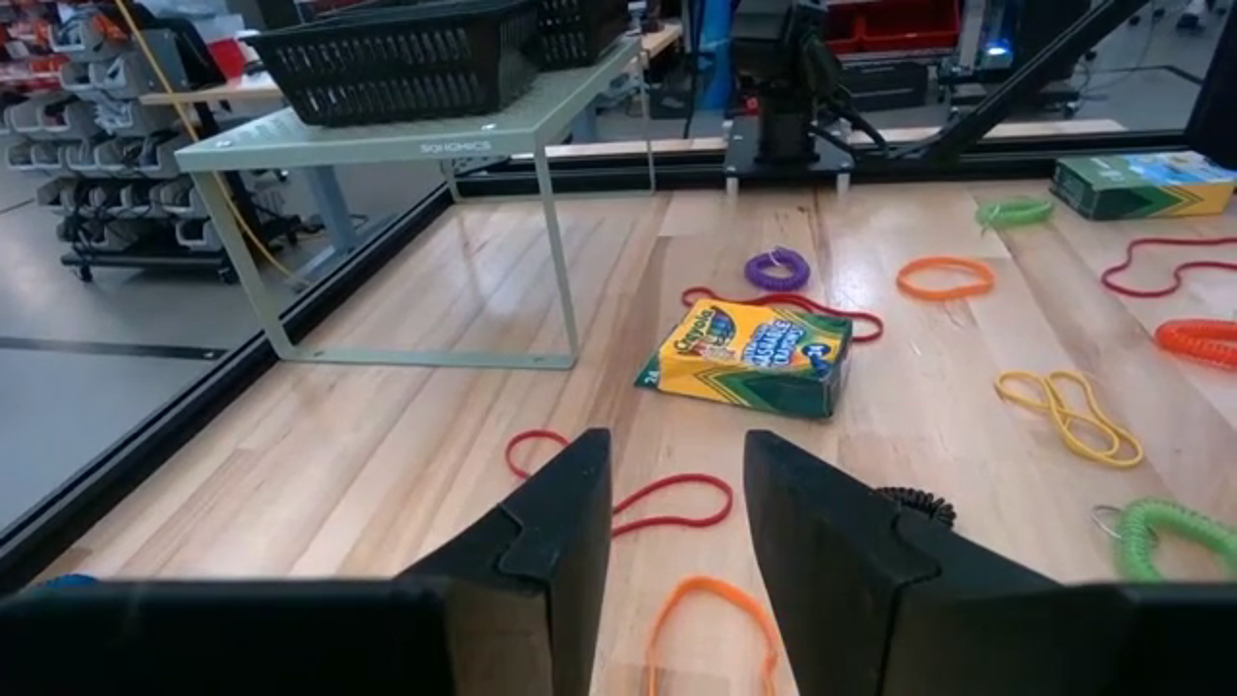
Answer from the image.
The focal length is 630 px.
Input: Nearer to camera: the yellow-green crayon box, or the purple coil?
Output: yellow-green crayon box
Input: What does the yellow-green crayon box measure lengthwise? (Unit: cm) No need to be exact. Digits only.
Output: 10
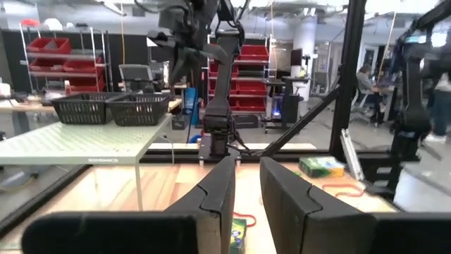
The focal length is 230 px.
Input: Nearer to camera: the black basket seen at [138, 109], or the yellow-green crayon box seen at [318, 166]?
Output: black basket
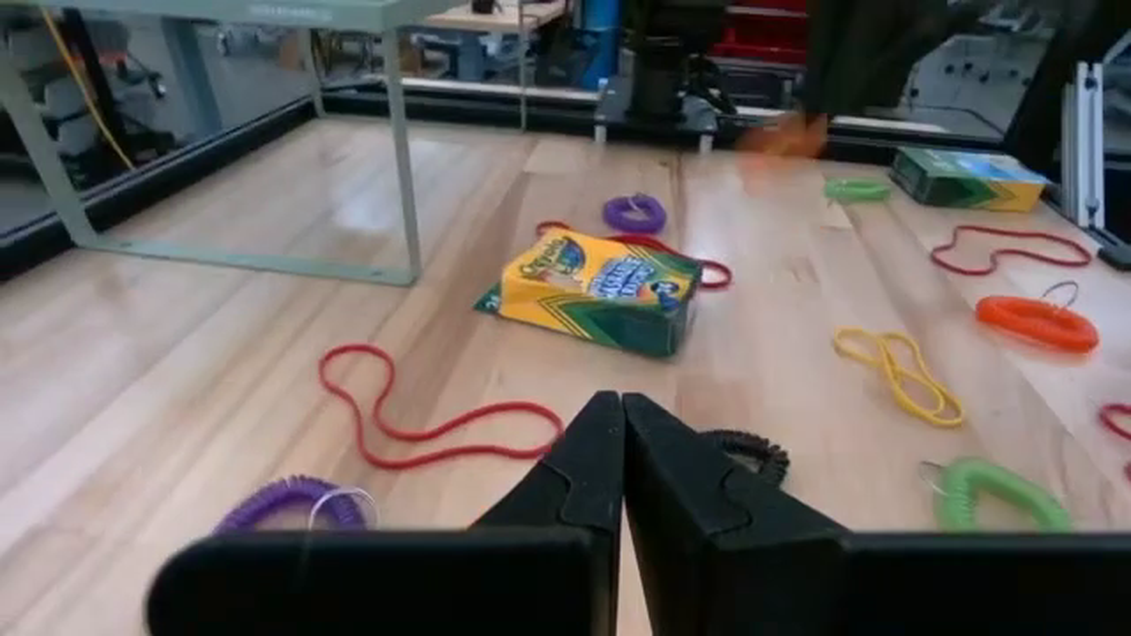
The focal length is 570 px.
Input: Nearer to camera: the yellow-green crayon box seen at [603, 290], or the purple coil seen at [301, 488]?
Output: purple coil
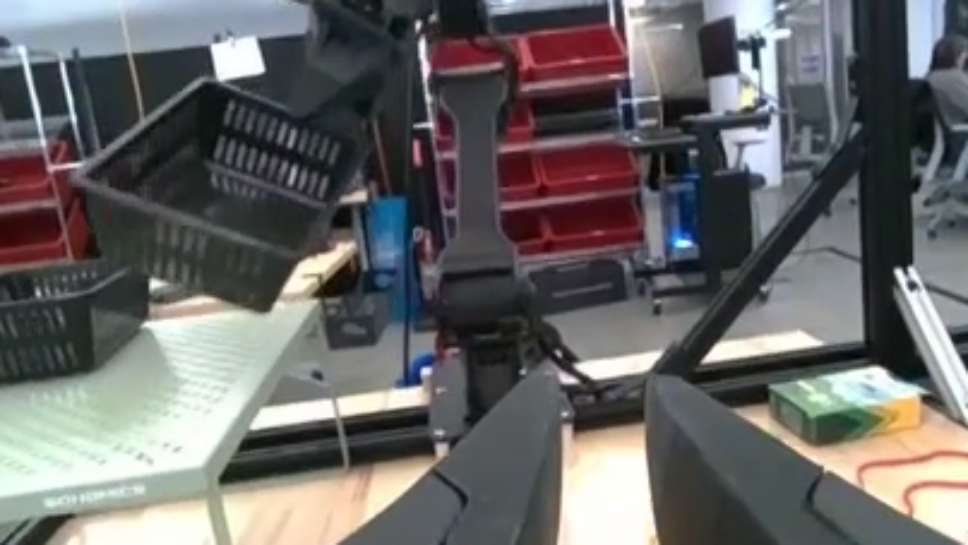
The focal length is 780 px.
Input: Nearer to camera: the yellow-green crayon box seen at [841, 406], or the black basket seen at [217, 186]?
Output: black basket
